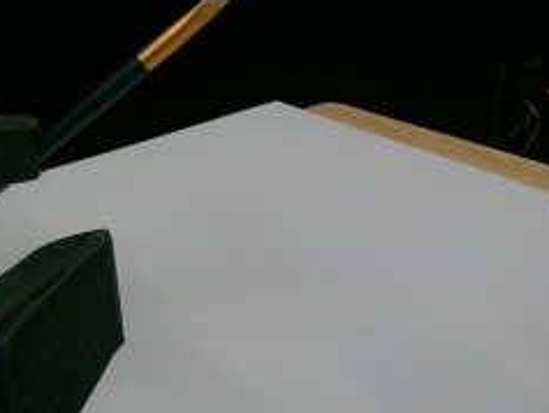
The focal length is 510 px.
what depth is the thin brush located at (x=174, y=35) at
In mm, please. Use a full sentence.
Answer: The distance from the camera to the thin brush located at (x=174, y=35) is 199 mm.
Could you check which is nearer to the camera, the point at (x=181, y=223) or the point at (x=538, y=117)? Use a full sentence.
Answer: Out of the point at (x=181, y=223) and the point at (x=538, y=117), closest to the camera is the point at (x=181, y=223).
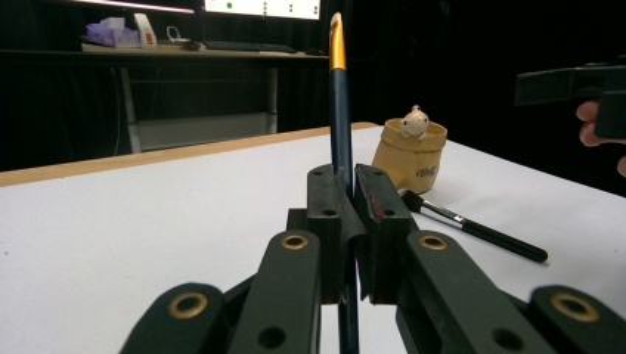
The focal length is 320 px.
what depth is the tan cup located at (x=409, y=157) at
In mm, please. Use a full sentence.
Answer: The distance from the camera to the tan cup located at (x=409, y=157) is 363 mm.
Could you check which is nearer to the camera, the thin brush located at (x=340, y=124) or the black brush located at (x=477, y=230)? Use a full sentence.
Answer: Out of the thin brush located at (x=340, y=124) and the black brush located at (x=477, y=230), closest to the camera is the thin brush.
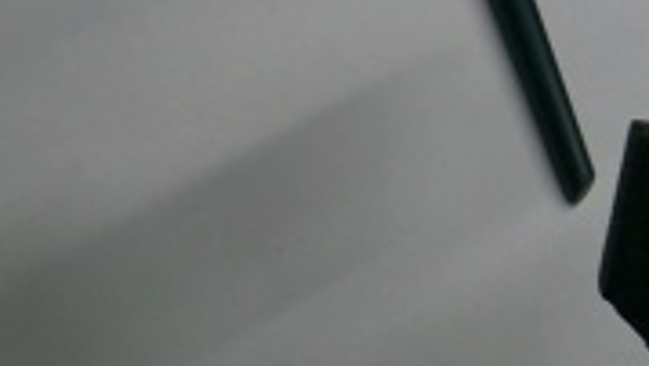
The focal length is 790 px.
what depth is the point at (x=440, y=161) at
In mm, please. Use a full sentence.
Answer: The distance from the camera to the point at (x=440, y=161) is 139 mm.
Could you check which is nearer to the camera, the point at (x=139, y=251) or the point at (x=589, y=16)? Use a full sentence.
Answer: Out of the point at (x=139, y=251) and the point at (x=589, y=16), closest to the camera is the point at (x=139, y=251).
